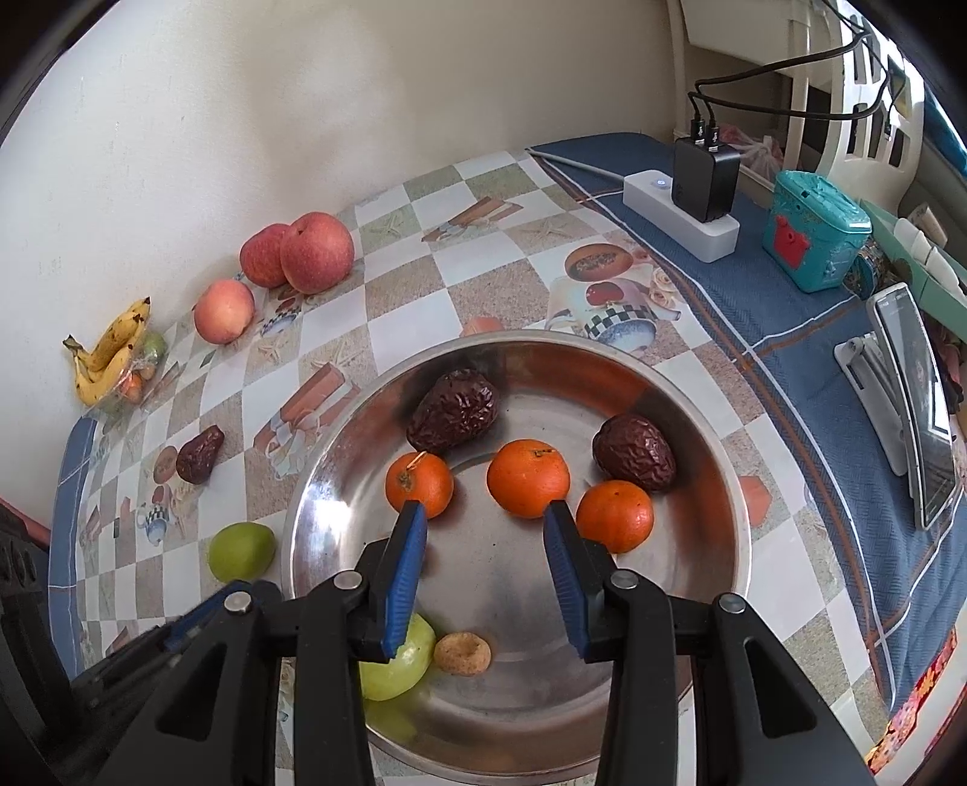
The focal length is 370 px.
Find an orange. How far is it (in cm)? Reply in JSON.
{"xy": [529, 473], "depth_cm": 16.5}
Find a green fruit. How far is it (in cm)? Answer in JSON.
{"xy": [240, 552], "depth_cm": 18.6}
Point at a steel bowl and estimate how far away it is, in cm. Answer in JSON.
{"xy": [525, 721], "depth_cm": 13.5}
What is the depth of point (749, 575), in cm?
11.9
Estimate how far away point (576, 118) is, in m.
0.38
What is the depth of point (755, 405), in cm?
18.2
